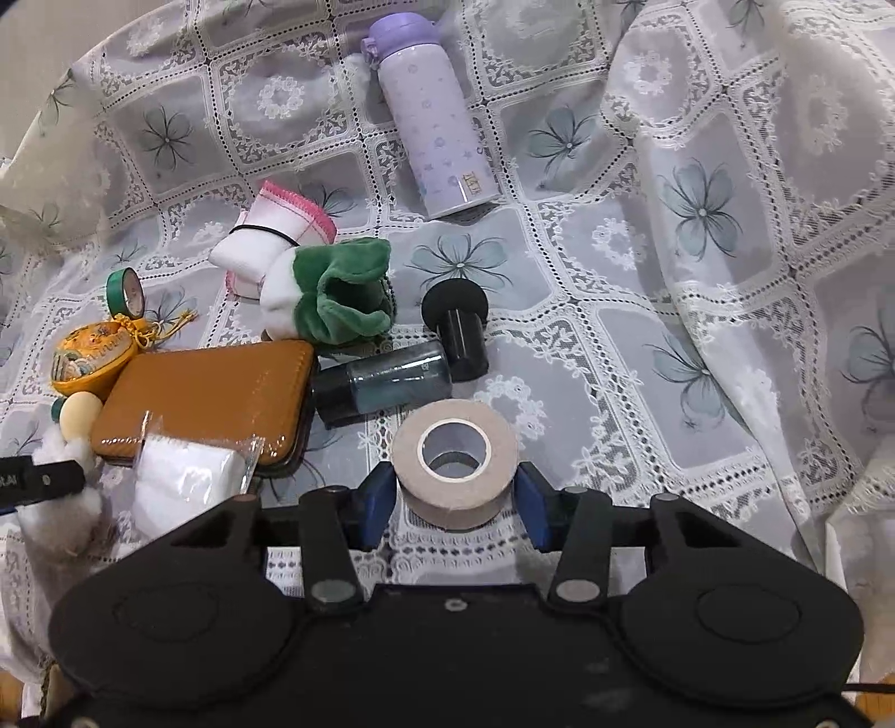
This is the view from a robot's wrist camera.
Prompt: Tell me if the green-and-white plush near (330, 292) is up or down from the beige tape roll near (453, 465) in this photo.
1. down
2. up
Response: 2. up

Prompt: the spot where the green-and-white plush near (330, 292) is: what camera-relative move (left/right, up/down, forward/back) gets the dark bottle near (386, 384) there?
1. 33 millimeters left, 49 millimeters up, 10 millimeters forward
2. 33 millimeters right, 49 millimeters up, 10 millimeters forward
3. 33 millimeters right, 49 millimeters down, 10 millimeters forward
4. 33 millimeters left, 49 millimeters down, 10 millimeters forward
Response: 1. 33 millimeters left, 49 millimeters up, 10 millimeters forward

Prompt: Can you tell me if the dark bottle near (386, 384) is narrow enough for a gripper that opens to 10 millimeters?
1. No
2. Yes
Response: 1. No

